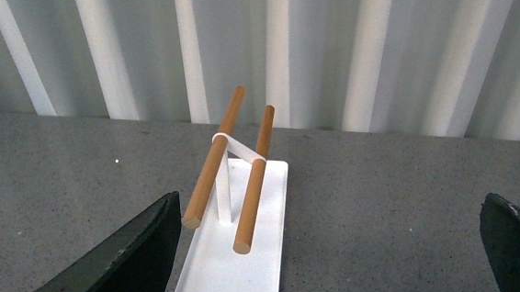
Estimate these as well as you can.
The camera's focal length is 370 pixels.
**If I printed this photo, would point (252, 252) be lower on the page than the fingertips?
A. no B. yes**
B.

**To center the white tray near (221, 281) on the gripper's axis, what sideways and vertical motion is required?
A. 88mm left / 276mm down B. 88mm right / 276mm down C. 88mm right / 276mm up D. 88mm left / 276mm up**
A.

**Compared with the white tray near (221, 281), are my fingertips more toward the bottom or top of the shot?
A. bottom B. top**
B.

